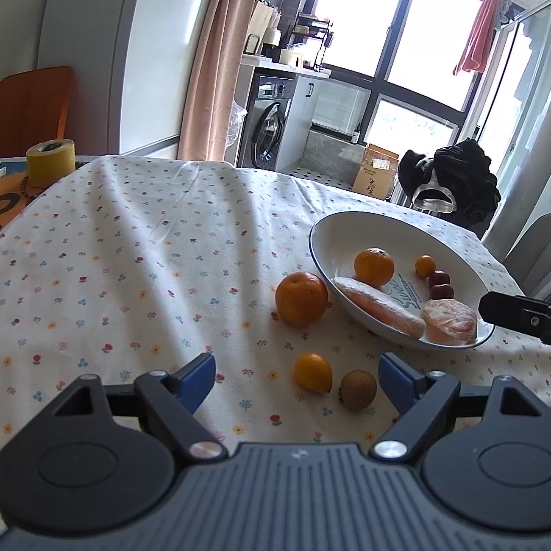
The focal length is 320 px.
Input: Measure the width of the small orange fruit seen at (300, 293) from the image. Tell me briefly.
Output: Around 0.042 m across.
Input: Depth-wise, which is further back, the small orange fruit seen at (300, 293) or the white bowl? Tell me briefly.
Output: The white bowl, it's more distant.
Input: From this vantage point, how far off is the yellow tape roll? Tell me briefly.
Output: The depth is 0.310 m.
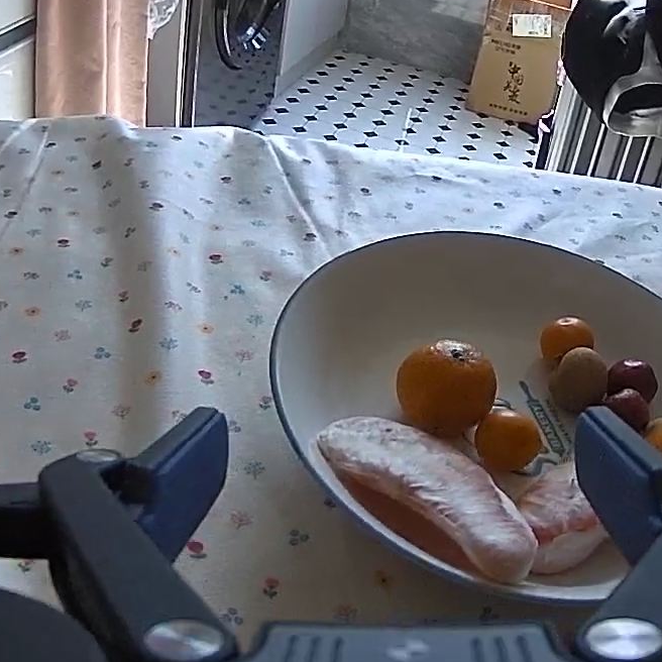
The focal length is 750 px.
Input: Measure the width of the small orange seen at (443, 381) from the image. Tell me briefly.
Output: Around 0.039 m across.
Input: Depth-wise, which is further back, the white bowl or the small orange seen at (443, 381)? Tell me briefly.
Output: The white bowl, it's more distant.
